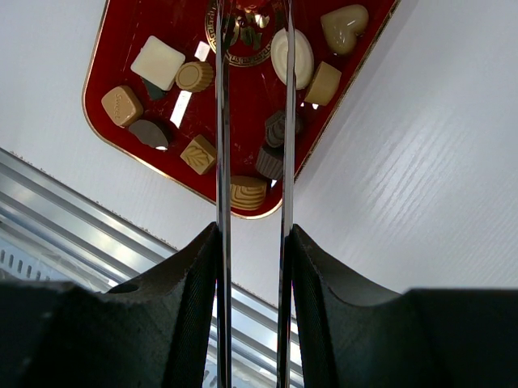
The chocolate @ [269, 166] lies at roughly 217 millimeters from the camera.
The chocolate @ [269, 166] has a width of 18 millimeters.
Relative to the camera, the dark red tray sits at a depth of 218 millimeters.
From the chocolate @ [269, 166] to the dark red tray @ [180, 23] it is 117 millimeters.
